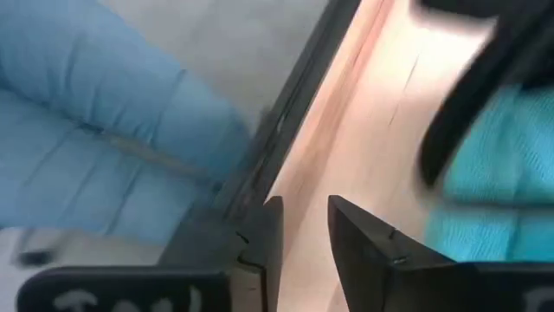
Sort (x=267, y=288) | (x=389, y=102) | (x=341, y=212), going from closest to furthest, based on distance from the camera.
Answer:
(x=267, y=288), (x=341, y=212), (x=389, y=102)

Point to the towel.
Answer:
(506,173)

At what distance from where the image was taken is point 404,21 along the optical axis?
19.6cm

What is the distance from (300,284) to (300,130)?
0.087 metres

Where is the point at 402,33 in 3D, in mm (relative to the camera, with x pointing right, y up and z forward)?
(87, 86, 194)

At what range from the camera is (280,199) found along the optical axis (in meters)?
0.098

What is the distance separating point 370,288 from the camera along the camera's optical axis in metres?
0.070

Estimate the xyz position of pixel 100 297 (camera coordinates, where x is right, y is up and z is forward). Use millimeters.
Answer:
(-23, -18, 35)

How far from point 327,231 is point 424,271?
111 mm

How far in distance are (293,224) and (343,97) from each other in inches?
3.36

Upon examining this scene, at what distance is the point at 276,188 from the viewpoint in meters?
0.161

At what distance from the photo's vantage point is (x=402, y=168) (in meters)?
0.170

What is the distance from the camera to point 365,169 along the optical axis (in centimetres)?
16.9

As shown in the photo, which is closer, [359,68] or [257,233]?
[257,233]

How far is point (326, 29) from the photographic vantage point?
190mm

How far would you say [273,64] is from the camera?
72.5cm

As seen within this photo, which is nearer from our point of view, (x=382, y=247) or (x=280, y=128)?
(x=382, y=247)

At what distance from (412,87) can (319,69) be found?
0.062m
